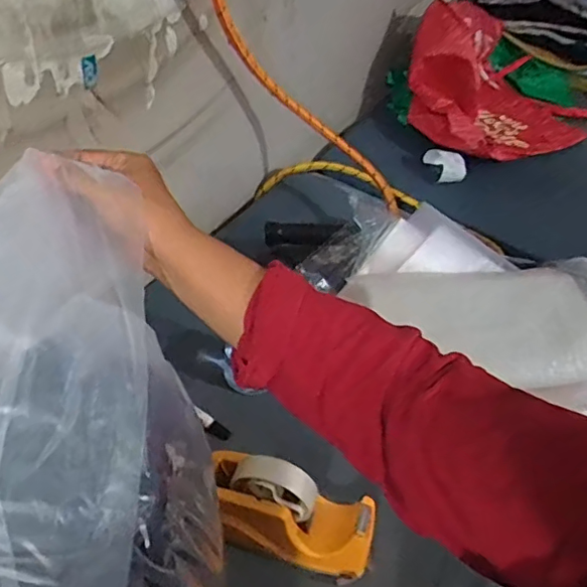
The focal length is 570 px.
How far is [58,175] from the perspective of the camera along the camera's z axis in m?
0.40

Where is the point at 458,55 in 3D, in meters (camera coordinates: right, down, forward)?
(0.319, -0.459, 1.107)

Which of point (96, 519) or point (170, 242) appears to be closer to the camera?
point (96, 519)

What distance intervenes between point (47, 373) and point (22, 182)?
0.519 ft

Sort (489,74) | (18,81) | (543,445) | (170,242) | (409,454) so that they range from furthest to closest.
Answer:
(489,74)
(18,81)
(170,242)
(409,454)
(543,445)

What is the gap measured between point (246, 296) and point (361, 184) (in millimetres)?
734

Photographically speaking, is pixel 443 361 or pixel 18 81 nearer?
pixel 443 361

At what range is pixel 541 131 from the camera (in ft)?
4.67

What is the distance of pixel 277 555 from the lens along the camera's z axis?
59.0cm

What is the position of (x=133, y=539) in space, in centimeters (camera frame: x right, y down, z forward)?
(-8.6, 13.2, 30.0)

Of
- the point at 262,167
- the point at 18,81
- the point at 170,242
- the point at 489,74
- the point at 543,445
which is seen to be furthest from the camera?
the point at 489,74

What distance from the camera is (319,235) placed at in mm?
804

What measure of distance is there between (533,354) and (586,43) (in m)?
1.08

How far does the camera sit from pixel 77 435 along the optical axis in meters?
0.31

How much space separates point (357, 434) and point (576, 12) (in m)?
1.49

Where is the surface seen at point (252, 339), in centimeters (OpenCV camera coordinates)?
(-2.8, 3.2, 38.9)

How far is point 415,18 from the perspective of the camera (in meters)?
1.27

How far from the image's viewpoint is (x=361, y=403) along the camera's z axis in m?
0.37

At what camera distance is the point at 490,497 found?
0.965 ft

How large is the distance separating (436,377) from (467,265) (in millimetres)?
566

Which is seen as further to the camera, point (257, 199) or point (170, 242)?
point (257, 199)

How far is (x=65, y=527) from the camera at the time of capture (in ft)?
0.94

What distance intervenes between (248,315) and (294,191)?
0.67 metres
